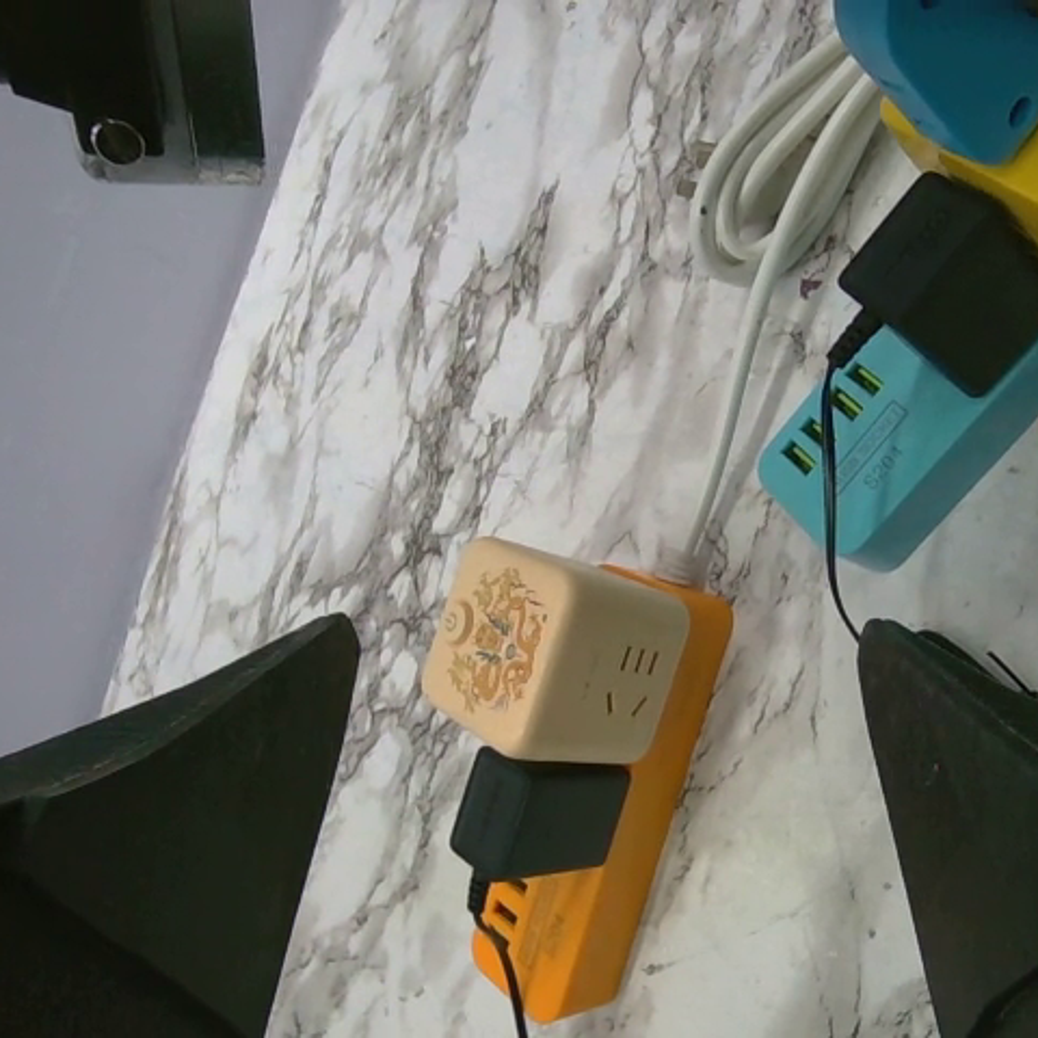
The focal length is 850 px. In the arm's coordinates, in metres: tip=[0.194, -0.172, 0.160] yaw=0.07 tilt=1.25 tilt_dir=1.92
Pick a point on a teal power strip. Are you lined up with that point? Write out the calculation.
Teal power strip: at (920, 442)
Going straight down, the gripper lands at: (927, 693)
Error right in the image ≈ 0.017 m
Error up in the image ≈ 0.068 m
Image right, in the arm's axes = (cos(yaw), sin(yaw)) = (cos(0.07), sin(0.07)) = (0.998, 0.070)
Image up, in the arm's axes = (-sin(yaw), cos(yaw)) = (-0.070, 0.998)
Move = error right · image right + error up · image up = 0.017 · (0.998, 0.070) + 0.068 · (-0.070, 0.998) = (0.012, 0.069) m
New position = tip + move = (0.194, -0.172) + (0.012, 0.069) = (0.206, -0.103) m
Length of the move = √(0.012² + 0.069²) = 0.070 m
Lined up (within 0.02 m)? 0.070 ≥ 0.02, so no
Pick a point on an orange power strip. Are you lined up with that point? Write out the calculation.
Orange power strip: at (567, 928)
Going straight down, the gripper lands at: (927, 693)
Error right in the image ≈ -0.122 m
Error up in the image ≈ -0.076 m
Image right, in the arm's axes = (cos(yaw), sin(yaw)) = (cos(0.07), sin(0.07)) = (0.998, 0.070)
Image up, in the arm's axes = (-sin(yaw), cos(yaw)) = (-0.070, 0.998)
Move = error right · image right + error up · image up = -0.122 · (0.998, 0.070) + (-0.076) · (-0.070, 0.998) = (-0.116, -0.084) m
New position = tip + move = (0.194, -0.172) + (-0.116, -0.084) = (0.078, -0.256) m
Length of the move = √((-0.116)² + (-0.084)²) = 0.143 m
Lined up (within 0.02 m)? 0.143 ≥ 0.02, so no
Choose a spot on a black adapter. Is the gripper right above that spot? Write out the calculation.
Black adapter: at (948, 271)
Going straight down, the gripper lands at: (927, 693)
Error right in the image ≈ 0.044 m
Error up in the image ≈ 0.090 m
Image right, in the arm's axes = (cos(yaw), sin(yaw)) = (cos(0.07), sin(0.07)) = (0.998, 0.070)
Image up, in the arm's axes = (-sin(yaw), cos(yaw)) = (-0.070, 0.998)
Move = error right · image right + error up · image up = 0.044 · (0.998, 0.070) + 0.090 · (-0.070, 0.998) = (0.038, 0.093) m
New position = tip + move = (0.194, -0.172) + (0.038, 0.093) = (0.232, -0.079) m
Length of the move = √(0.038² + 0.093²) = 0.100 m
Lined up (within 0.02 m)? 0.100 ≥ 0.02, so no
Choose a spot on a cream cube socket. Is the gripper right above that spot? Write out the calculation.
Cream cube socket: at (554, 654)
Going straight down, the gripper lands at: (927, 693)
Error right in the image ≈ -0.071 m
Error up in the image ≈ 0.009 m
Image right, in the arm's axes = (cos(yaw), sin(yaw)) = (cos(0.07), sin(0.07)) = (0.998, 0.070)
Image up, in the arm's axes = (-sin(yaw), cos(yaw)) = (-0.070, 0.998)
Move = error right · image right + error up · image up = -0.071 · (0.998, 0.070) + 0.009 · (-0.070, 0.998) = (-0.071, 0.004) m
New position = tip + move = (0.194, -0.172) + (-0.071, 0.004) = (0.123, -0.168) m
Length of the move = √((-0.071)² + 0.004²) = 0.071 m
Lined up (within 0.02 m)? 0.071 ≥ 0.02, so no
